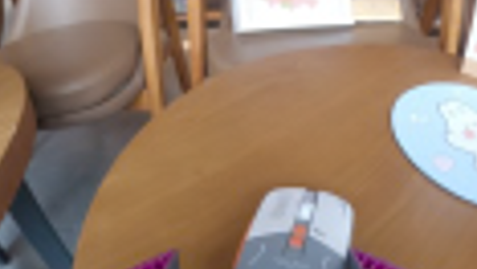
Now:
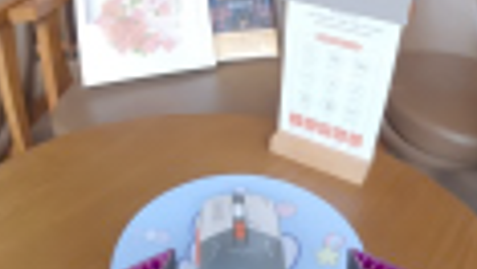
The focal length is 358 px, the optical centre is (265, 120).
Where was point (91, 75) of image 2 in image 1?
[245, 22]
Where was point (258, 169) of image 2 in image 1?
[458, 81]
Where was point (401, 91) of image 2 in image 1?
out of view
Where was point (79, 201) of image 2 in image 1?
[333, 95]
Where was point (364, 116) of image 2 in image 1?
out of view
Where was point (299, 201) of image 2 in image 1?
out of view
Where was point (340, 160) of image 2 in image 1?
out of view
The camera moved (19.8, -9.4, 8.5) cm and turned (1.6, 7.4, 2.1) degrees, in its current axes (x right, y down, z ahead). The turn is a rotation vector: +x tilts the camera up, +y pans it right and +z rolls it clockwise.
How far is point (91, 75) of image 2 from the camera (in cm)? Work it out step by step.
Match in image 1: (245, 22)
Lens distortion: too large to triangulate
Depth ≈ 64.4 cm
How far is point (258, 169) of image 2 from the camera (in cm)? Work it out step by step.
Match in image 1: (458, 81)
Lens distortion: too large to triangulate
Depth ≈ 35.5 cm
